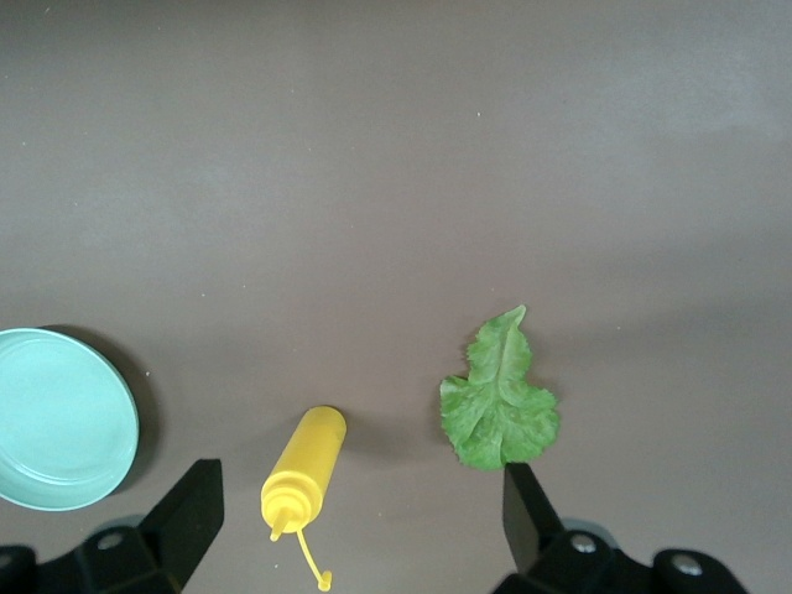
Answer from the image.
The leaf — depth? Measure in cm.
47.7

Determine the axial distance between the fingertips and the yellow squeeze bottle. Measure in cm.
17.9

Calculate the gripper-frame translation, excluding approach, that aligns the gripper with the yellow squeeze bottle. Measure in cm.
6.4 to the left / 10.1 down

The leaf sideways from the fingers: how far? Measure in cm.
11.4 to the right

